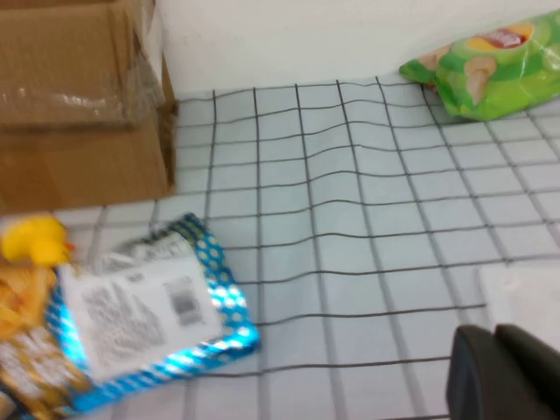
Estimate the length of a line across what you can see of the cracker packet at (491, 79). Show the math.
True size ≈ 8.7 cm
Edge pixels: (478, 35), (502, 115)
Size in the image = √((502 - 478)² + (115 - 35)²) = 84 px
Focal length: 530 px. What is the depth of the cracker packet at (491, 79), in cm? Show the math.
Depth = focal length × true size / size in the image = 530 × 8.7 / 84 = 54.9 cm
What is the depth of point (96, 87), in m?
0.393
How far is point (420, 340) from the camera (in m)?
0.370
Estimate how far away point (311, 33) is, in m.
0.588
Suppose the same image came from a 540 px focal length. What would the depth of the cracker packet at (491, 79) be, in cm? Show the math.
Depth = focal length × true size / size in the image = 540 × 8.7 / 84 = 55.9 cm
